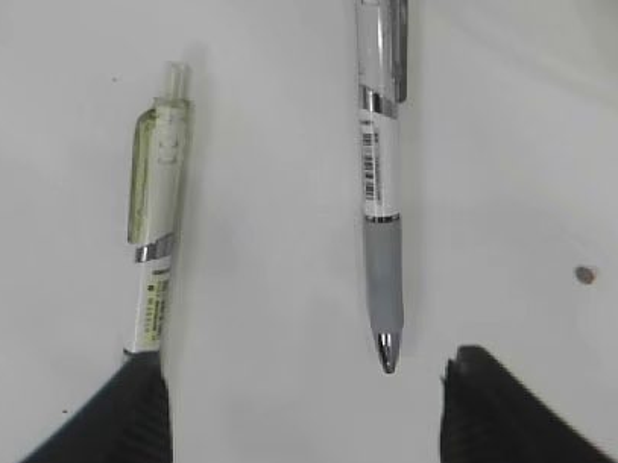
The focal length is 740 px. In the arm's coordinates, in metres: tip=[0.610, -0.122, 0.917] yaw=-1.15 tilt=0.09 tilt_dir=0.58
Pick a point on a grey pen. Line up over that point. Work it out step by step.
Grey pen: pixel (375, 167)
Going straight down, the gripper lands at: (299, 164)
Gap right in the picture ≈ 0.024 m
Gap up in the picture ≈ 0.001 m
Picture right, in the arm's axes = (cos(yaw), sin(yaw)) = (cos(-1.15), sin(-1.15)) = (0.408, -0.913)
Picture up, in the arm's axes = (-sin(yaw), cos(yaw)) = (0.913, 0.408)
Move = gap right * picture right + gap up * picture up = 0.024 * (0.408, -0.913) + 0.001 * (0.913, 0.408) = (0.011, -0.022) m
Goal = tip + move = (0.610, -0.122) + (0.011, -0.022) = (0.621, -0.144) m
Distance to move = sqrt(0.011^2 + (-0.022)^2) = 0.025 m
Lined up before the move (within 0.02 m)? 0.025 >= 0.02, so no
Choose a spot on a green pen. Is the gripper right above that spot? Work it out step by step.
Green pen: pixel (157, 205)
Going straight down, the gripper lands at: (299, 164)
Gap right in the picture ≈ -0.045 m
Gap up in the picture ≈ -0.012 m
Picture right, in the arm's axes = (cos(yaw), sin(yaw)) = (cos(-1.15), sin(-1.15)) = (0.408, -0.913)
Picture up, in the arm's axes = (-sin(yaw), cos(yaw)) = (0.913, 0.408)
Move = gap right * picture right + gap up * picture up = -0.045 * (0.408, -0.913) + (-0.012) * (0.913, 0.408) = (-0.029, 0.036) m
Goal = tip + move = (0.610, -0.122) + (-0.029, 0.036) = (0.581, -0.086) m
Distance to move = sqrt((-0.029)^2 + 0.036^2) = 0.046 m
Lined up (within 0.02 m)? 0.046 >= 0.02, so no
